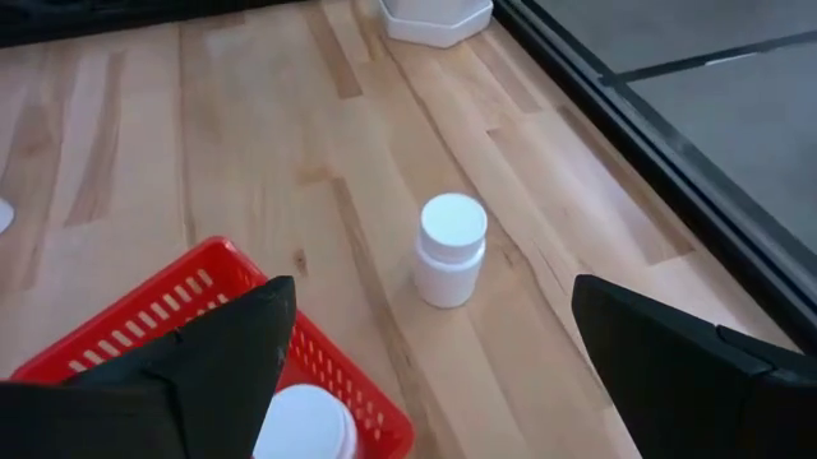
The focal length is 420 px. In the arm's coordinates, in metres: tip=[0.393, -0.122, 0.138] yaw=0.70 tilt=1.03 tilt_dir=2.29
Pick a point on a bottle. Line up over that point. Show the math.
Bottle: pixel (449, 246)
Spot straight below the gripper: (435, 430)
Offset right in the picture ≈ 0.009 m
Offset up in the picture ≈ 0.072 m
Picture right, in the arm's axes = (cos(yaw), sin(yaw)) = (cos(0.70), sin(0.70)) = (0.765, 0.644)
Picture up, in the arm's axes = (-sin(yaw), cos(yaw)) = (-0.644, 0.765)
Move = offset right × picture right + offset up × picture up = 0.009 × (0.765, 0.644) + 0.072 × (-0.644, 0.765) = (-0.039, 0.061) m
Target = tip + move = (0.393, -0.122) + (-0.039, 0.061) = (0.354, -0.061) m
Length of the move = √((-0.039)² + 0.061²) = 0.072 m
Lined up before moving (within 0.02 m)? 0.072 ≥ 0.02, so no
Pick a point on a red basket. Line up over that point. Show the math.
Red basket: pixel (213, 273)
Spot straight below the gripper: (435, 430)
Offset right in the picture ≈ -0.124 m
Offset up in the picture ≈ 0.073 m
Picture right, in the arm's axes = (cos(yaw), sin(yaw)) = (cos(0.70), sin(0.70)) = (0.765, 0.644)
Picture up, in the arm's axes = (-sin(yaw), cos(yaw)) = (-0.644, 0.765)
Move = offset right × picture right + offset up × picture up = -0.124 × (0.765, 0.644) + 0.073 × (-0.644, 0.765) = (-0.142, -0.024) m
Target = tip + move = (0.393, -0.122) + (-0.142, -0.024) = (0.251, -0.146) m
Length of the move = √((-0.142)² + (-0.024)²) = 0.144 m
Lined up before moving (within 0.02 m)? 0.144 ≥ 0.02, so no
